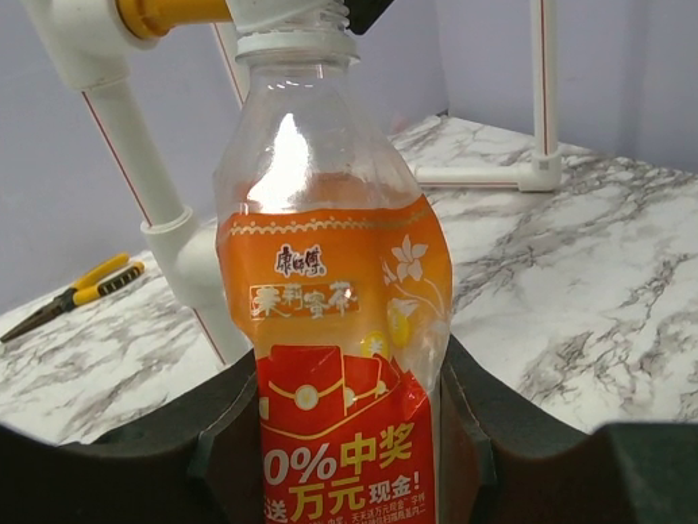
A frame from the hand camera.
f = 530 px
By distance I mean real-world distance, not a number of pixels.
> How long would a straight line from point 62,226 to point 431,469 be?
approx. 67.0 cm
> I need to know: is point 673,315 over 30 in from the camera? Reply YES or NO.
NO
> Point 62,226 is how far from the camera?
approx. 66.3 cm
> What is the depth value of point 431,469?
approx. 10.6 cm
